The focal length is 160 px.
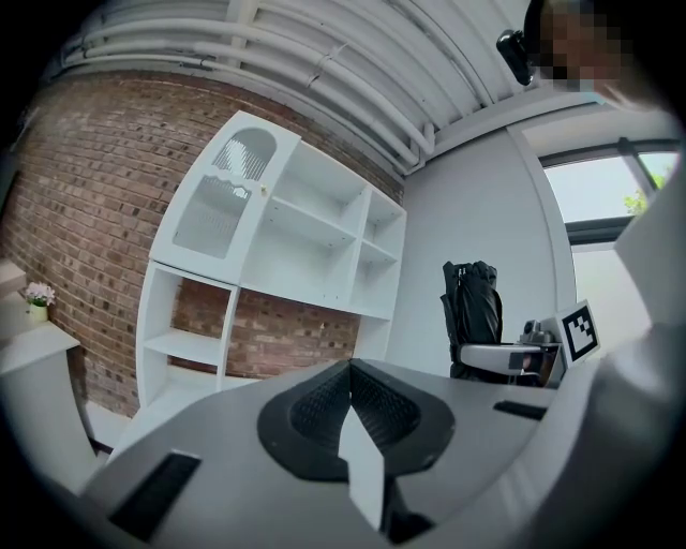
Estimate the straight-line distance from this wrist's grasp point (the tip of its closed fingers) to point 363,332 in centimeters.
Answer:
88.0

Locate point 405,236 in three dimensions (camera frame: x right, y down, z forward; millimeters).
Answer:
(508, -342, 1314)

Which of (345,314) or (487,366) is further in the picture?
(345,314)

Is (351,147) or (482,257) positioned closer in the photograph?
(482,257)

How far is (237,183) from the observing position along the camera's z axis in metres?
0.43

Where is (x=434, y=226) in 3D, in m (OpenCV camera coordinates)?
(0.661, -0.372, 1.094)

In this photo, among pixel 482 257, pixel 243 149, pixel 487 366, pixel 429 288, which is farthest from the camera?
pixel 429 288

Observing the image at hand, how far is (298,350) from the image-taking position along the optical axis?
843 millimetres

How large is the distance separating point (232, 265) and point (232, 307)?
0.429ft

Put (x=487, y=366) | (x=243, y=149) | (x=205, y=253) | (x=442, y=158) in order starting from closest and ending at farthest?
1. (x=487, y=366)
2. (x=205, y=253)
3. (x=243, y=149)
4. (x=442, y=158)

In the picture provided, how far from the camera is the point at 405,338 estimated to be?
103.9 centimetres

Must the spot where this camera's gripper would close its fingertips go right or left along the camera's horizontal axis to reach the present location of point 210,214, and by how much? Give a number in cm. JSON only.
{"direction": "left", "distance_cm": 44.3}

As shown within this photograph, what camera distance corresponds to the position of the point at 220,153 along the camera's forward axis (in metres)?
0.40

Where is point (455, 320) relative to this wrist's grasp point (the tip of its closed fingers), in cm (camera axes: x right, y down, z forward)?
(13.2, 0.3, 7.2)

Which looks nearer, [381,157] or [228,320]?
[228,320]

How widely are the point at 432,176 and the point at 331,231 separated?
1.22m

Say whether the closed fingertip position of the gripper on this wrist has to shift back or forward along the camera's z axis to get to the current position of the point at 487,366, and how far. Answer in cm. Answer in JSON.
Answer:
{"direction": "forward", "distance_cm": 2.4}

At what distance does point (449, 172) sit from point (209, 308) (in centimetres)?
186.5

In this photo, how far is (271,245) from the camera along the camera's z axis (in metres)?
0.72

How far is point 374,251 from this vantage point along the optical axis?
805mm

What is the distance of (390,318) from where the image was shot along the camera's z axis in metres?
0.80

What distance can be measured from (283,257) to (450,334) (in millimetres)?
736

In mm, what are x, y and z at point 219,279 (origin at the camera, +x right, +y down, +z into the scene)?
(-366, 9, 396)

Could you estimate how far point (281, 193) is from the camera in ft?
2.45

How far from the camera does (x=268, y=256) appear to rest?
71.2cm

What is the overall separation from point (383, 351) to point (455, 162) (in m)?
1.56

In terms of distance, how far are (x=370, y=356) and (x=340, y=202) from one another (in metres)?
0.93
